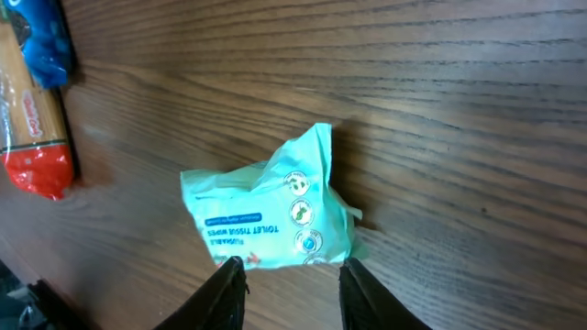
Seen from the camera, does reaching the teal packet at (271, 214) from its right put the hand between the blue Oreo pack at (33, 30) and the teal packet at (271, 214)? no
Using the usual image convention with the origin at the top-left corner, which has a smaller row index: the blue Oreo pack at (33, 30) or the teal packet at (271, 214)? the blue Oreo pack
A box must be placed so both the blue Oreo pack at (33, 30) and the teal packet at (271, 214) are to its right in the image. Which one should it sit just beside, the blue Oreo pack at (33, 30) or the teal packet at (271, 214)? the blue Oreo pack
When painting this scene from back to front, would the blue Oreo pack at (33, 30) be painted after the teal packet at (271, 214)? no
